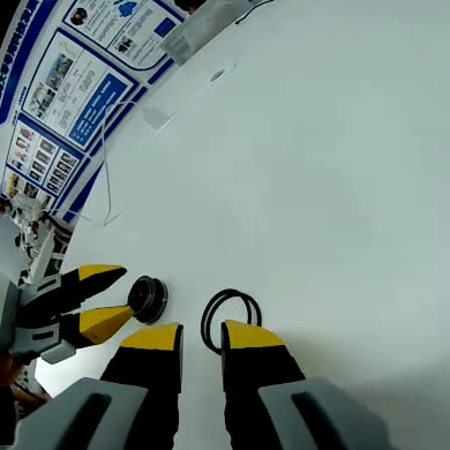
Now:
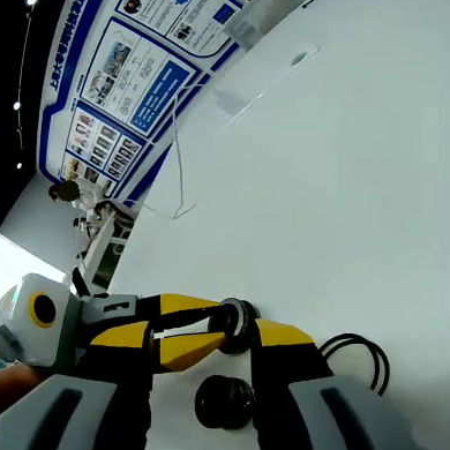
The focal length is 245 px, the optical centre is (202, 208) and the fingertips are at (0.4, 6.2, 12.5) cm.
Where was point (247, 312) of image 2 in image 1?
[155, 286]
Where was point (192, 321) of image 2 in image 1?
[105, 290]
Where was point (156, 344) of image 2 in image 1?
[76, 318]
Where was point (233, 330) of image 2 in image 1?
[143, 302]
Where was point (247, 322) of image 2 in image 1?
[154, 296]
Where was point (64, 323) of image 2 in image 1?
[6, 301]
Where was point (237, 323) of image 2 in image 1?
[146, 296]
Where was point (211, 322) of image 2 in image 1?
[130, 298]
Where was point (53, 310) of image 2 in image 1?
out of view
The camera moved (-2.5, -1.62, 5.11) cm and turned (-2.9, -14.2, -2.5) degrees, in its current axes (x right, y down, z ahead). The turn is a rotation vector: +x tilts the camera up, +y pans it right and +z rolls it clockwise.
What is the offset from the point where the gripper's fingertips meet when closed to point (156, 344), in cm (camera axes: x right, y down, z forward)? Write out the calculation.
In image 1: (76, 318)
Lens distortion: significant, but it mostly cancels in the depth
Without the rotation = (76, 318) rotated by (2.9, 14.2, 2.5) degrees = (143, 291)
Parallax in y = 291 − 344 = -53 px
Pixels from centre = 291 − 208 = 83 px
Depth = (focal length × move down − pixels from centre × move ahead) ÷ parallax = (245 × (-1.62) − 83 × 5.11) ÷ (-53) = (-396.9 − 424.13) ÷ (-53) = -821.03 ÷ (-53) = 15.5 cm
Right of the camera ≈ -3.3 cm
Down from the camera ≈ 9.8 cm
From the fingertips = (right, down, depth) − fingertips = (-3.3, 9.8, 15.5) − (0.4, 6.2, 12.5) = (-3.7, 3.6, 3.0) cm
Between the fingers? no
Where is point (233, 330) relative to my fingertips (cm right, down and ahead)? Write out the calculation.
In image 1: (143, 302)
Lens distortion: too large to triangulate
Depth ≈ 15.6 cm
Right of the camera ≈ 2.2 cm
Down from the camera ≈ 8.6 cm
From the fingertips = (right, down, depth) − fingertips = (2.2, 8.6, 15.6) − (0.4, 6.2, 12.5) = (1.8, 2.4, 3.1) cm
Between the fingers? no
